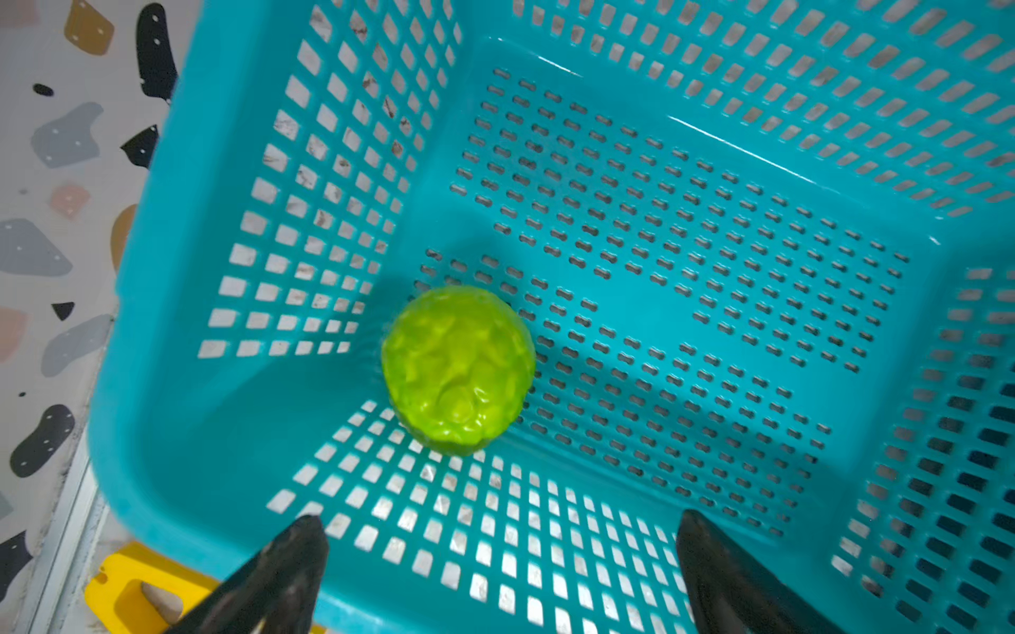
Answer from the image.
Query: Jaw opening for the bare custard apple? Use cm. Reply in plain English.
Result: The breadth of the bare custard apple is about 6.3 cm.
Query: Depth reading at the teal basket? Use cm. Reply in plain English.
Result: In camera coordinates, the teal basket has a depth of 9.9 cm.
Query: The bare custard apple — depth? Use cm. Reply in plain English.
Result: The bare custard apple appears at a camera distance of 14.0 cm.
